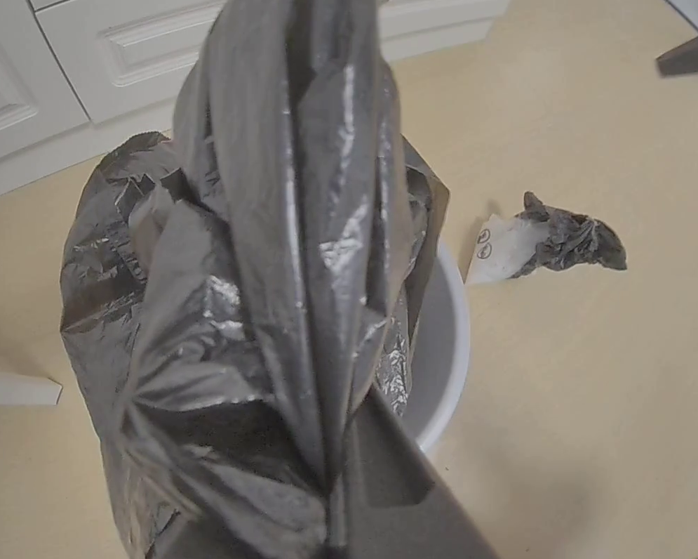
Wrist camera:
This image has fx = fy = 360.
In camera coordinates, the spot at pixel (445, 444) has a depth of 0.44m.
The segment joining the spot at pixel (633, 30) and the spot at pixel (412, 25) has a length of 1.11m.
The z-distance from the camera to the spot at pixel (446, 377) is 0.23m.
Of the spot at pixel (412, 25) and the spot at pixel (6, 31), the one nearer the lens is the spot at pixel (6, 31).
